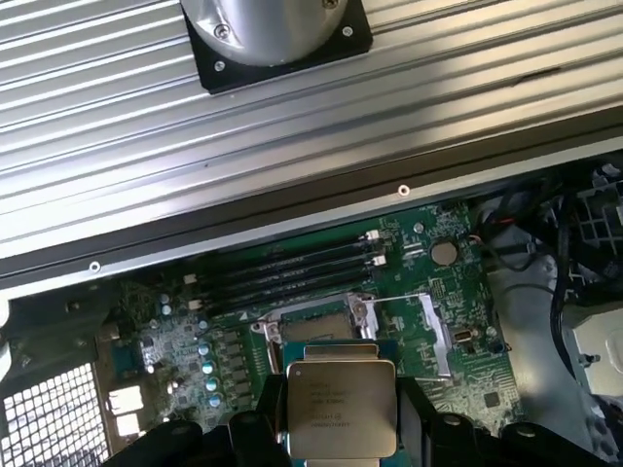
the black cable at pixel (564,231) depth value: 27 cm
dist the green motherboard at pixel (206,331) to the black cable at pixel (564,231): 28 cm
